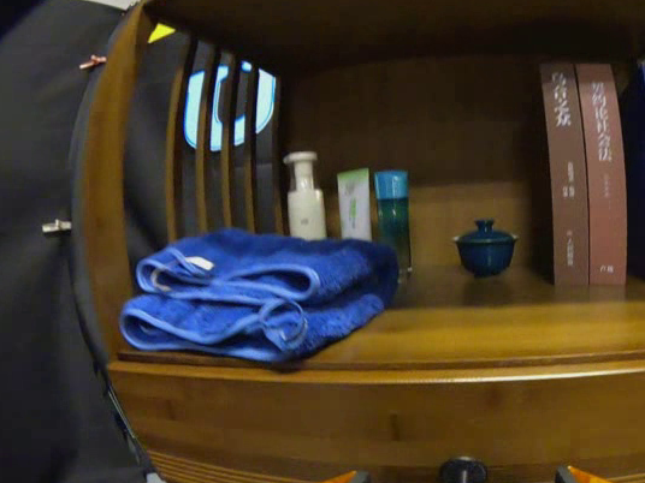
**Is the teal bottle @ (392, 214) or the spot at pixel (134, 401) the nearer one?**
The spot at pixel (134, 401) is the nearer one.

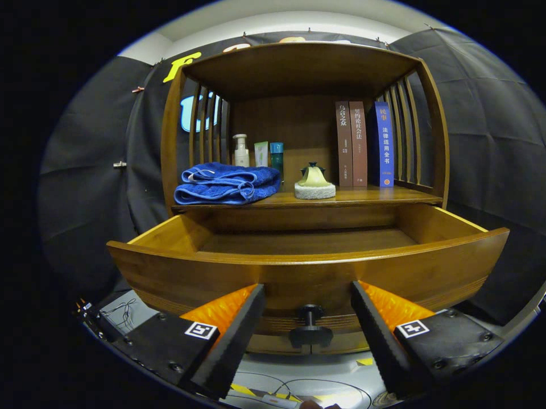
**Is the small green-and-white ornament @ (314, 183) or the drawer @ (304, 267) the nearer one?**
The drawer is the nearer one.

